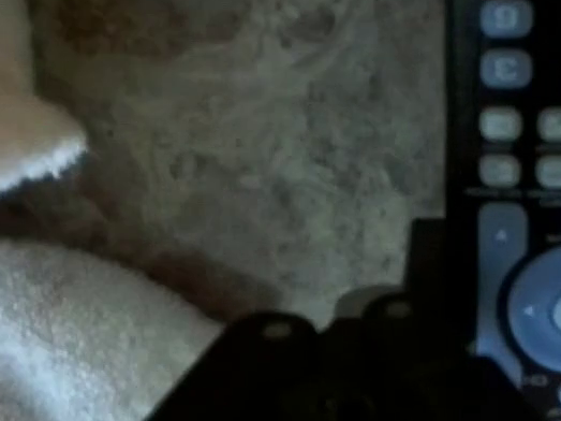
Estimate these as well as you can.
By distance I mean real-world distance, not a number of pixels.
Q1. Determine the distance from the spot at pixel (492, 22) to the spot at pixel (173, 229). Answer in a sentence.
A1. It's about 0.092 metres.

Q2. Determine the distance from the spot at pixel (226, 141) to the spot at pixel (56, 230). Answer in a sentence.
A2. It's about 0.046 metres.

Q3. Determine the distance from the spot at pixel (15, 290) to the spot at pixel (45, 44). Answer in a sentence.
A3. It's about 0.051 metres.

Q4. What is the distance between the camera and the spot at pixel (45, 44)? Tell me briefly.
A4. Looks like 0.175 metres.

